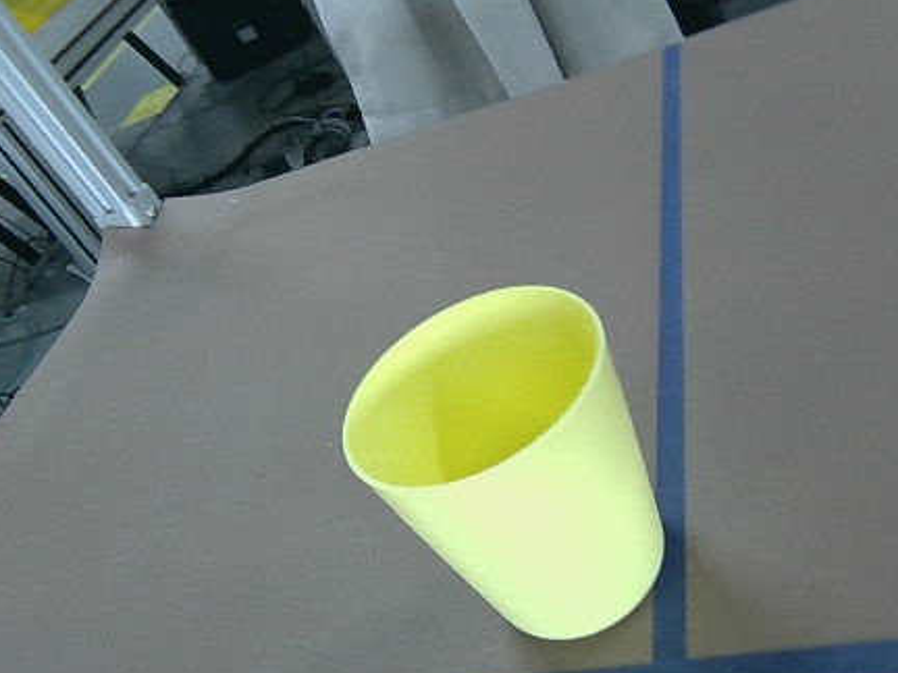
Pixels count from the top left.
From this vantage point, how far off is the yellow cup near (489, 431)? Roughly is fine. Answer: 31 cm
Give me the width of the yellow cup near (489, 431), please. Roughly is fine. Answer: 7 cm
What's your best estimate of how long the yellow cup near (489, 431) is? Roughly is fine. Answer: 10 cm
